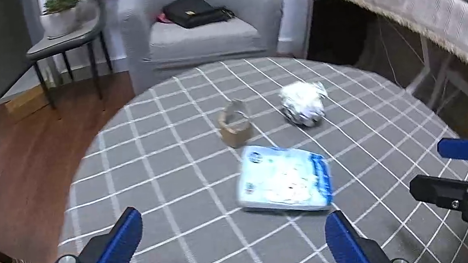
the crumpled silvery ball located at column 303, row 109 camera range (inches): 10.1
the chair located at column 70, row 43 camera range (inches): 37.9
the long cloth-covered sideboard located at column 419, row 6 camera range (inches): 24.7
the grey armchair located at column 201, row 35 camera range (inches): 39.4
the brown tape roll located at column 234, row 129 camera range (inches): 9.5
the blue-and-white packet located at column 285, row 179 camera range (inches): 7.9
